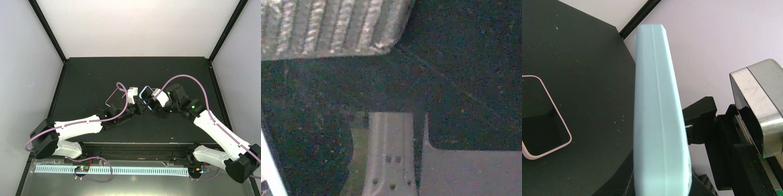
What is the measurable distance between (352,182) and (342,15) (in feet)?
0.14

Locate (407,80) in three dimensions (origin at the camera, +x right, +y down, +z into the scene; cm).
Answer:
(0.3, -0.4, 7.2)

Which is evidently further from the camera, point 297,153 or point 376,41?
point 297,153

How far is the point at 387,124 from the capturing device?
0.08 metres

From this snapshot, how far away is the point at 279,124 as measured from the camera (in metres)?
0.08

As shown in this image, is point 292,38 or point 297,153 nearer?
point 292,38

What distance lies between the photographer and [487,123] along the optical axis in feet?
0.24

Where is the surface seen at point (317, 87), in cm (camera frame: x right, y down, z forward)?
(-1.4, -0.2, 7.4)

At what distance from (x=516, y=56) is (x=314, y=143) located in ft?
0.15

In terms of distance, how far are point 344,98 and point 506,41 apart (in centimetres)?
3.4

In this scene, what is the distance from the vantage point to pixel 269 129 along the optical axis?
3.04 inches

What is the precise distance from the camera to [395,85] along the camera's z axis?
7.4 centimetres

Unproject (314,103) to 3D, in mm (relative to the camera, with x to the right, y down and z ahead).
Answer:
(-15, 1, 76)

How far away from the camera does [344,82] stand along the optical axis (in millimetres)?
74

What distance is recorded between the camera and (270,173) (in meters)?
0.08

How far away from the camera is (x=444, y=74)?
69 millimetres

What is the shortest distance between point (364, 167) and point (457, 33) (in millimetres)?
39

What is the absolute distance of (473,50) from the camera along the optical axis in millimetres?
65
